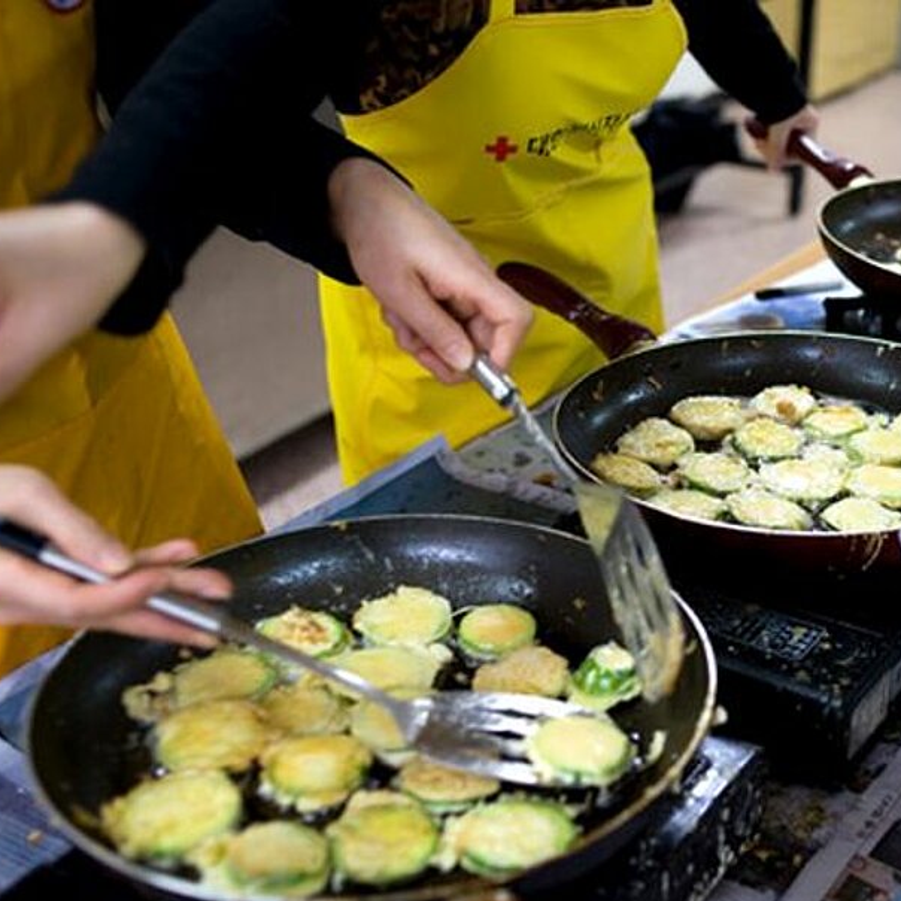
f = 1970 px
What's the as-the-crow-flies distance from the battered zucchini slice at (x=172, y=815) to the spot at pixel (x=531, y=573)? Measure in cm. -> 22.3 centimeters
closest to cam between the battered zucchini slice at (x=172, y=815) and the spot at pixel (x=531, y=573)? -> the battered zucchini slice at (x=172, y=815)
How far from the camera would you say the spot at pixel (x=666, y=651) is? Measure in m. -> 0.845 meters
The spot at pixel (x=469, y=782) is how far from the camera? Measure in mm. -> 823 millimeters
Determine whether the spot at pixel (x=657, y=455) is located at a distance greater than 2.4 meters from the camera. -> no
